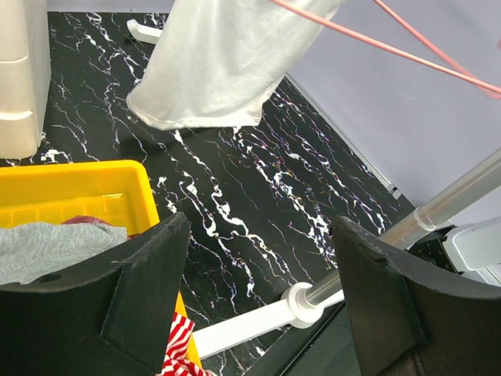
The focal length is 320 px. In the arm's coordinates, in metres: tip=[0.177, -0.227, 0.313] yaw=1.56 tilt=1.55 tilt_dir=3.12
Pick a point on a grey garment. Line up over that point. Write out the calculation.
Grey garment: at (36, 249)
Where the gripper would land: (149, 350)
Gap right in the image ≈ -0.101 m
Gap up in the image ≈ 0.006 m
Image right, in the arm's axes = (cos(yaw), sin(yaw)) = (cos(1.56), sin(1.56)) = (0.011, 1.000)
Image up, in the arm's axes = (-sin(yaw), cos(yaw)) = (-1.000, 0.011)
Move = gap right · image right + gap up · image up = -0.101 · (0.011, 1.000) + 0.006 · (-1.000, 0.011) = (-0.007, -0.101) m
Goal = tip + move = (0.177, -0.227) + (-0.007, -0.101) = (0.170, -0.328) m
Length of the move = √((-0.007)² + (-0.101)²) = 0.101 m
Lined up already (within 0.02 m)? 0.101 ≥ 0.02, so no
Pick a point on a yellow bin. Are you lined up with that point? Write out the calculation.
Yellow bin: at (111, 191)
Where the gripper would land: (149, 350)
Gap right in the image ≈ -0.094 m
Gap up in the image ≈ 0.184 m
Image right, in the arm's axes = (cos(yaw), sin(yaw)) = (cos(1.56), sin(1.56)) = (0.011, 1.000)
Image up, in the arm's axes = (-sin(yaw), cos(yaw)) = (-1.000, 0.011)
Move = gap right · image right + gap up · image up = -0.094 · (0.011, 1.000) + 0.184 · (-1.000, 0.011) = (-0.185, -0.092) m
Goal = tip + move = (0.177, -0.227) + (-0.185, -0.092) = (-0.008, -0.319) m
Length of the move = √((-0.185)² + (-0.092)²) = 0.207 m
Lined up (within 0.02 m)? 0.207 ≥ 0.02, so no
